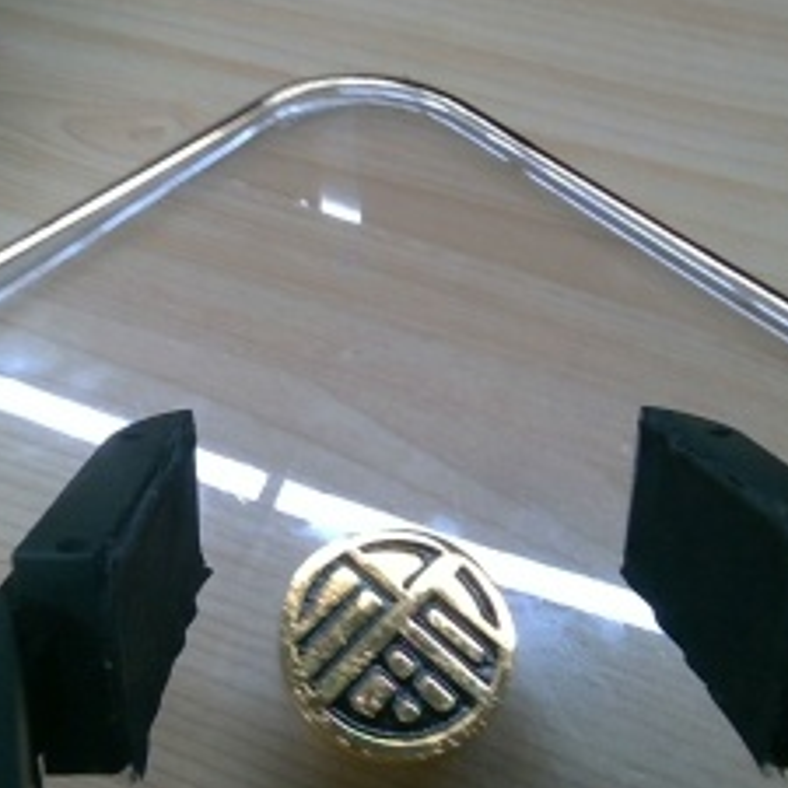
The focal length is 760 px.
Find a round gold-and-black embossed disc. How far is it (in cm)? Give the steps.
Position in the image: (397, 628)
Endpoints: (397, 530), (397, 758)
Size in the image = 758 - 530 = 228 px
Actual size: about 3.3 cm
Distance = focal length * actual size / size in the image = 760 * 3.3 / 228 = 11.0 cm
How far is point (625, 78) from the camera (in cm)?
23.0
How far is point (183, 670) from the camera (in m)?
0.13
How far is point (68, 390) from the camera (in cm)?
16.1
